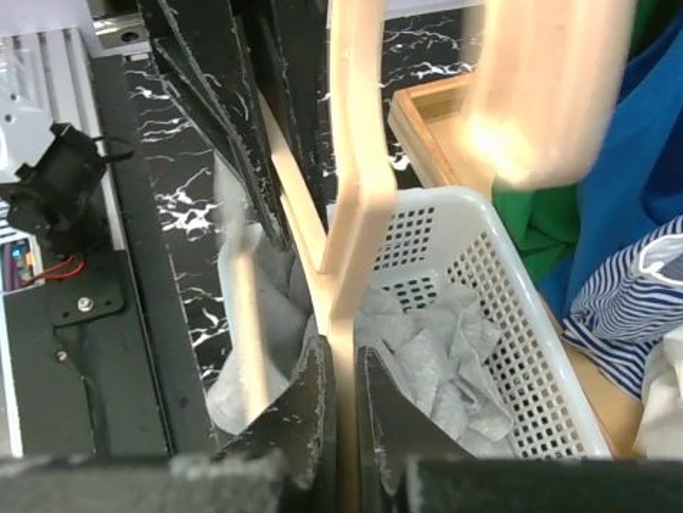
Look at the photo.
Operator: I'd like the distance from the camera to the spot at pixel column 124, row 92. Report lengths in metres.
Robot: Close to 0.707 metres.
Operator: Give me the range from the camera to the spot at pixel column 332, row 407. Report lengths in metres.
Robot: Roughly 0.099 metres from the viewpoint.
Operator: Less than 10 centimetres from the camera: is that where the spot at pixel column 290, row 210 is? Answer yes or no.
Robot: No.
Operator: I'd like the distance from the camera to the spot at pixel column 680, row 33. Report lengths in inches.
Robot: Looks like 11.8 inches.
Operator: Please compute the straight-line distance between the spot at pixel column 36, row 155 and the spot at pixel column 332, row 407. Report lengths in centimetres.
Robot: The distance is about 44.7 centimetres.
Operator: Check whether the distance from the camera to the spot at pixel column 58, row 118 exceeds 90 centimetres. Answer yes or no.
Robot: No.
